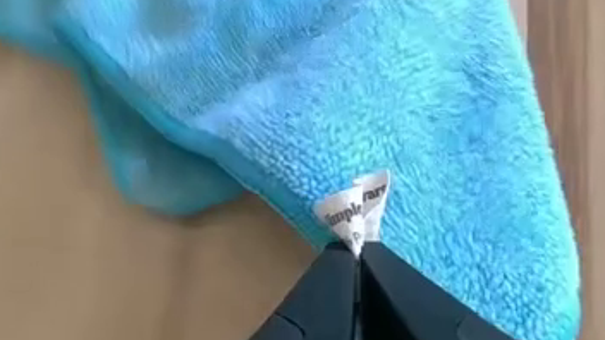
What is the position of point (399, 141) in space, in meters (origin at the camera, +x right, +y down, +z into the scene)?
(0.026, -0.008, 0.150)

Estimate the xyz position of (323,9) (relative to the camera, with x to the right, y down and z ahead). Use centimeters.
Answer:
(0.7, -5.1, 17.8)

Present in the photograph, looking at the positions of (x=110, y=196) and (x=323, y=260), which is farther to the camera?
(x=110, y=196)

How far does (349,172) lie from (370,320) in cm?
6.0

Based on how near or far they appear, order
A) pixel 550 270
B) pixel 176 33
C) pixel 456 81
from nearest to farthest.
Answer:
pixel 550 270, pixel 456 81, pixel 176 33

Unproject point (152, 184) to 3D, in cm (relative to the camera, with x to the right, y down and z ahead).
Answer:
(-4.7, 0.5, 17.4)

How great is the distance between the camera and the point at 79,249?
6.69 inches

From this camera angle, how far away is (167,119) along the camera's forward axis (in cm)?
17.2

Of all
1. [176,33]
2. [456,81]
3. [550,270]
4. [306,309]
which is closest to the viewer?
[306,309]

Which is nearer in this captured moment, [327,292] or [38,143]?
[327,292]

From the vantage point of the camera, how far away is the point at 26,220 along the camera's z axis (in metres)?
0.178

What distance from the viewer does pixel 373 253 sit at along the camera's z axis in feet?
0.326

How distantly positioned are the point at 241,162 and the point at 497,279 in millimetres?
72

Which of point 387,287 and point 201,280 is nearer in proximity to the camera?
point 387,287

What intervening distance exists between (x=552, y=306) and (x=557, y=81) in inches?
2.84

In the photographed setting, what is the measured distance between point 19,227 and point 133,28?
76 mm

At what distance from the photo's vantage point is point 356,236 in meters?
0.105

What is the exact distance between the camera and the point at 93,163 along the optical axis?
0.599 feet

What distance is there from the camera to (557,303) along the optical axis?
130 millimetres

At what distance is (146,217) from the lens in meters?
0.171

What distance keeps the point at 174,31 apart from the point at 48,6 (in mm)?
61

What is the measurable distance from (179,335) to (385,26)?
10.6cm

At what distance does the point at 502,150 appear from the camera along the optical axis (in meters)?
0.149
